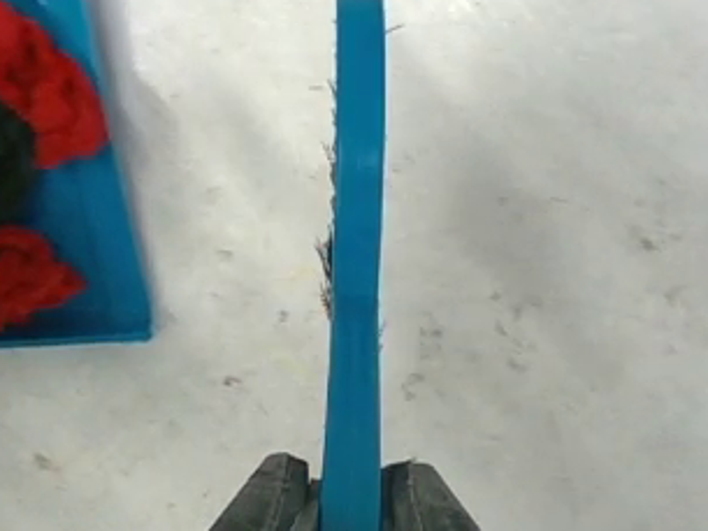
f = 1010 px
Say the depth of the spot at x=627, y=402.
Answer:
34.6 centimetres
At what distance from the camera does the spot at x=270, y=251 appear?
Answer:
35.1 centimetres
Could you check if the spot at x=388, y=191 is closer to the camera than 20 centimetres? Write 1 for yes and 0 for no.
Answer:
0
Guess how far the spot at x=467, y=323 is from the lens.
Answer:
34.7 centimetres
